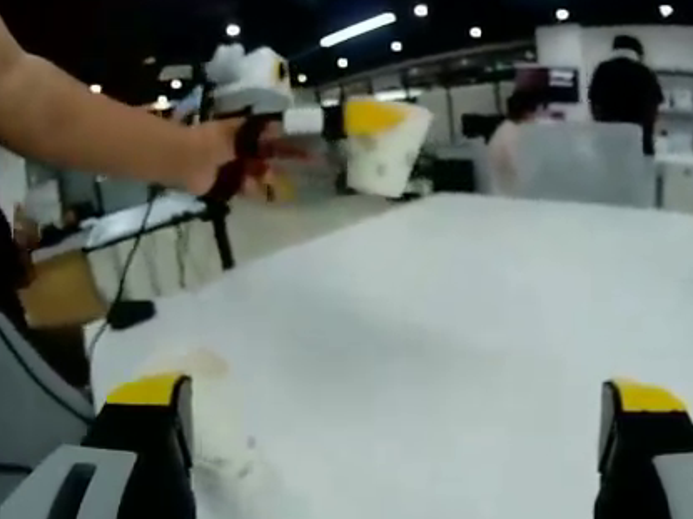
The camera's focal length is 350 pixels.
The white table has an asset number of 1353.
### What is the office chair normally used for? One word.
Sitting

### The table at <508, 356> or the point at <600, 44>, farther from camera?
The point at <600, 44>

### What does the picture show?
A gripper's yellow-tipped jaws are over a white table, with a person's arm beside another robotic gripper holding a pale cup-like object and people in the background of a large room.

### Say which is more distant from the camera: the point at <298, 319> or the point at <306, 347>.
The point at <298, 319>

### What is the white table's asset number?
The white table's asset number is 1353.

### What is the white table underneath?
The white table is beneath the gripper's yellow-tipped jaws.

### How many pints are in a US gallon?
Eight pints

